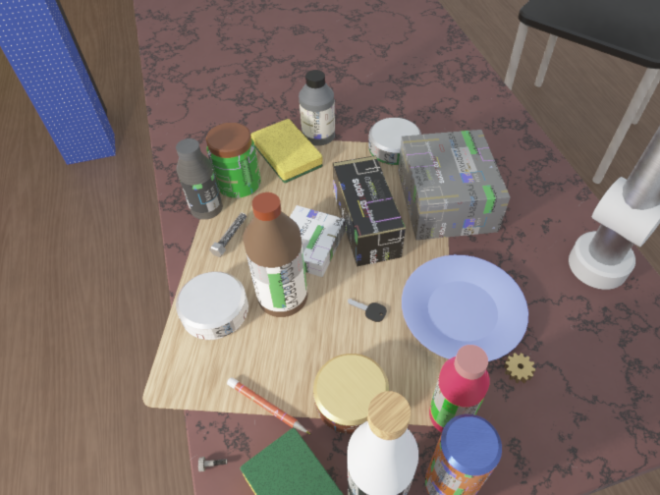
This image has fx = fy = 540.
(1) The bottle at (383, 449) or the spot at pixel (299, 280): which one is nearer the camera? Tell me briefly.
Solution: Going with the bottle at (383, 449).
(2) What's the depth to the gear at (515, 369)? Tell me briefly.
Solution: That's 63.0 cm.
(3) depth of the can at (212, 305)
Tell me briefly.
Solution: That's 67.1 cm.
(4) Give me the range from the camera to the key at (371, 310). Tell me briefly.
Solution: Approximately 69.5 cm.
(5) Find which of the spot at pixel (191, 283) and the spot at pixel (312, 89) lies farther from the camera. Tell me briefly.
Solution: The spot at pixel (312, 89), it's more distant.
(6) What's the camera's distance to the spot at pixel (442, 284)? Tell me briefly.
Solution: It's about 71.6 cm away.
